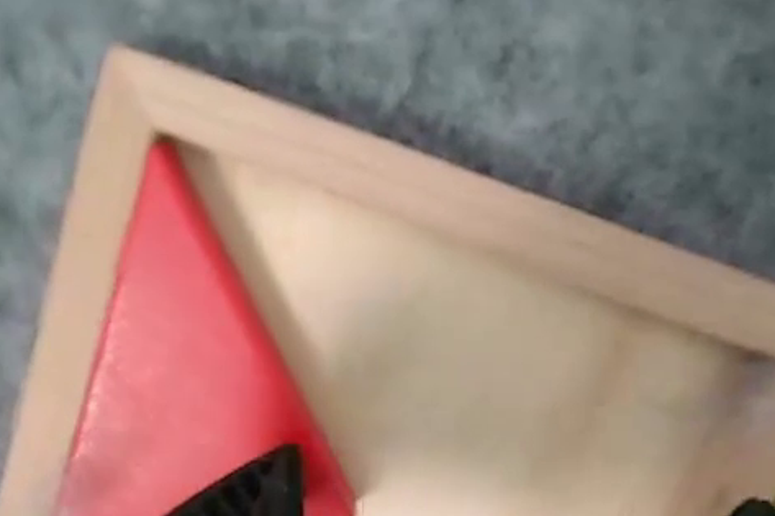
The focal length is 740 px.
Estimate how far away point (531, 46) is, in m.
0.113
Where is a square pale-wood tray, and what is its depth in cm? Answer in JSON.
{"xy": [549, 393], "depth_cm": 12.8}
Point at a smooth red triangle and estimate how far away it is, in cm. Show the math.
Location: (192, 393)
Edges: (91, 384), (329, 447)
Apparent size = √((329 - 91)² + (447 - 384)²) = 246 px
Real size ≈ 4.2 cm
Depth = focal length · real size / apparent size = 740 · 4.2 / 246 = 12.6 cm
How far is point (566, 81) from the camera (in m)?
0.114
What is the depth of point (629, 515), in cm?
13.4
